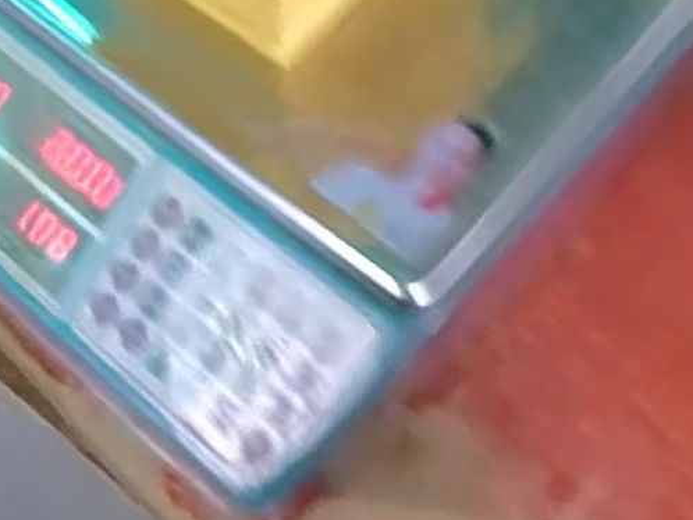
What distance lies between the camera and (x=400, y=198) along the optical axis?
1.338 ft

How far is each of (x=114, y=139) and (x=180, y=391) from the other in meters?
0.114

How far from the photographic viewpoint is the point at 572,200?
1.636 feet

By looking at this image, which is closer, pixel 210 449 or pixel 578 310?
pixel 210 449

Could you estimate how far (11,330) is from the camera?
498 mm

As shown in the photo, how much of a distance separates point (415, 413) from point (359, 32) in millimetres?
171

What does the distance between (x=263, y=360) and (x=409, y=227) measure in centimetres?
8.1

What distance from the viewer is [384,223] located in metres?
0.403

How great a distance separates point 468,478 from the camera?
0.463 m

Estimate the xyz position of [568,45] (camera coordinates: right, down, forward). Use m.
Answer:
(0.090, -0.088, 0.438)

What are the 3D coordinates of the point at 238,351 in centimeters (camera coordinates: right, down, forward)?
(-4.4, 3.7, 43.1)

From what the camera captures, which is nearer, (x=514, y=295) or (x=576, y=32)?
(x=576, y=32)

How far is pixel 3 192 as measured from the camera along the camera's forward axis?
0.474 metres

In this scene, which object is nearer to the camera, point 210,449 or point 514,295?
point 210,449

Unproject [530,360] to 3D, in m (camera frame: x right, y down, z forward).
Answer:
(0.082, 0.045, 0.485)

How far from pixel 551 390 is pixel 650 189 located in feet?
0.348

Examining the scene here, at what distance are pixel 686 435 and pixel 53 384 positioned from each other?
286mm

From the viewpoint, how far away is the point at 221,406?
43.3 cm

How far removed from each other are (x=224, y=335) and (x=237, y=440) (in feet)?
0.140

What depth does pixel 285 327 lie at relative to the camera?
424mm

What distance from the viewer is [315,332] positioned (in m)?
0.418
